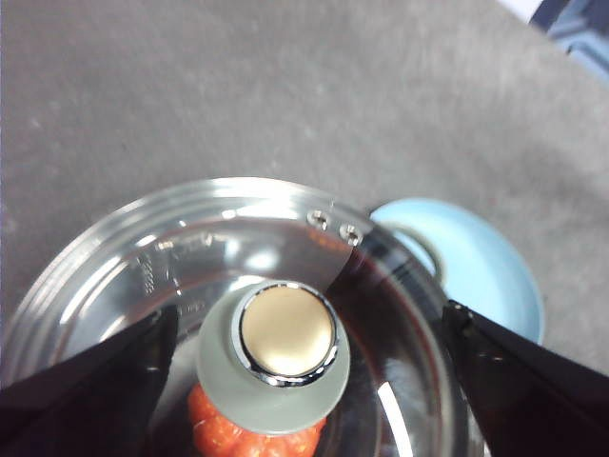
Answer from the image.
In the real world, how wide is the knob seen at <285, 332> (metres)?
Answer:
0.070 metres
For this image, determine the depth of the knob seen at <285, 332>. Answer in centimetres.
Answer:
18.0 centimetres
